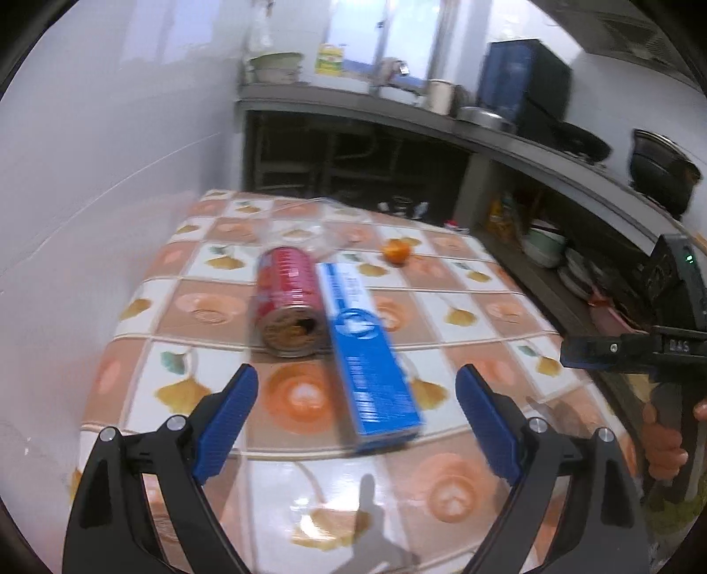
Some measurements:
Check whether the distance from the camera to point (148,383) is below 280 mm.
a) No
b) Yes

b

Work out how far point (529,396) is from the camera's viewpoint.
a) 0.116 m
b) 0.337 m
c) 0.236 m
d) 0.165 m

c

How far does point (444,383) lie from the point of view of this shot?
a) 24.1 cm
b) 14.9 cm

a

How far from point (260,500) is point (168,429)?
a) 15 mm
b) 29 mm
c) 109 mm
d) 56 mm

c

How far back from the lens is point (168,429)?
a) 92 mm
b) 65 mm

b

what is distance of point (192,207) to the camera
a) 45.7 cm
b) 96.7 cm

a

